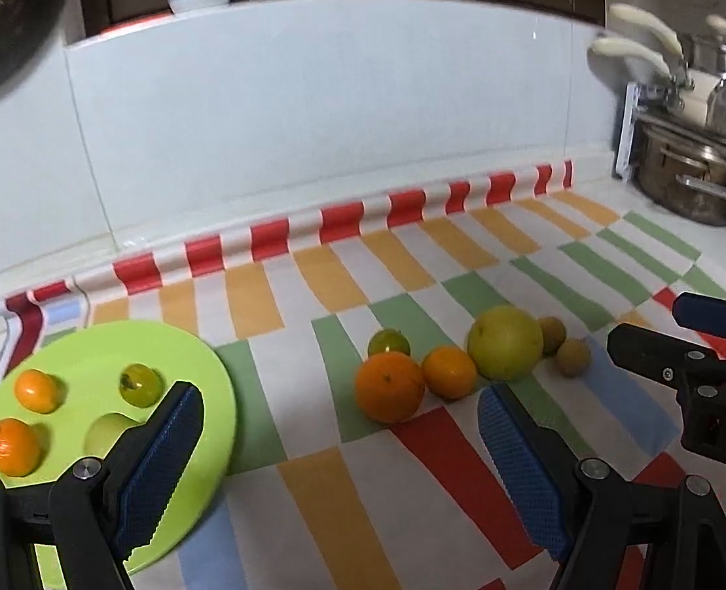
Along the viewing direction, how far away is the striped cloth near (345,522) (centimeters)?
18.2 cm.

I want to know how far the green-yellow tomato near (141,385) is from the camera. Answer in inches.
8.9 in.

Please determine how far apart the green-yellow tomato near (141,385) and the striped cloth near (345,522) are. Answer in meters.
0.152 m.

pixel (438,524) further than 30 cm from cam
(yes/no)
No.

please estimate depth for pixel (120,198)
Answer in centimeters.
31.9 cm.

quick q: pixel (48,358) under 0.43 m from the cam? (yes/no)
Yes.

